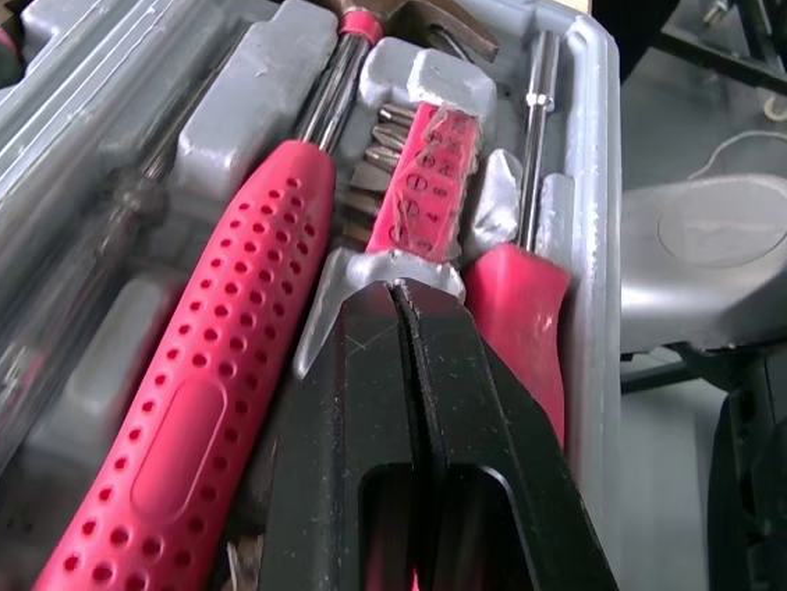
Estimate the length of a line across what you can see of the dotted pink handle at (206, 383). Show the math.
Physical size ≈ 2.1 cm
Edges: (154, 357), (264, 413)
Apparent size = sqrt((264 - 154)^2 + (413 - 357)^2) = 123 px
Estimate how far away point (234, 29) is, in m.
0.138
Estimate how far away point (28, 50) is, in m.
0.122
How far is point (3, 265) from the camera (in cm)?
9.3
